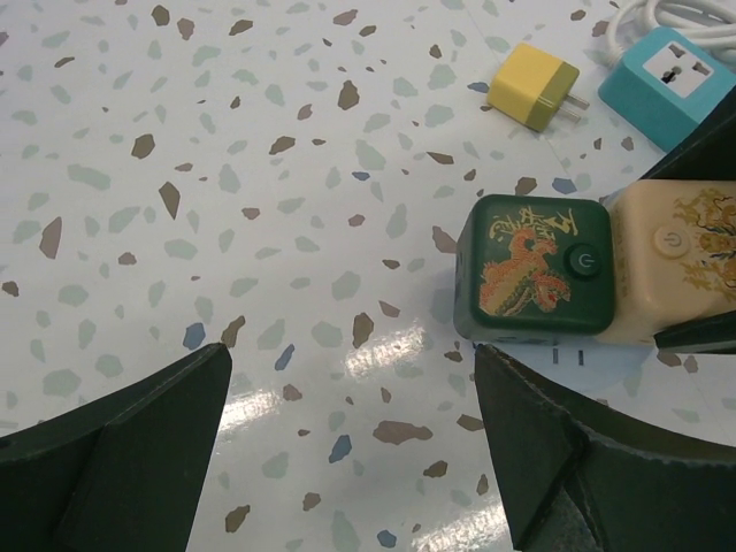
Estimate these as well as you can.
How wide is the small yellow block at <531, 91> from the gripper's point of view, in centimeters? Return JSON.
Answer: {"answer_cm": 4.5}
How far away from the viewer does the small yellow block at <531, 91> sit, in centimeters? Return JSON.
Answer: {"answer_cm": 27.9}
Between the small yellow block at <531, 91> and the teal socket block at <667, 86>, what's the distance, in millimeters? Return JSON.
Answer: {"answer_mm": 85}
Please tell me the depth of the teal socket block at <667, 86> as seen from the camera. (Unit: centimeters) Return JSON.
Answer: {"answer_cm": 27.7}
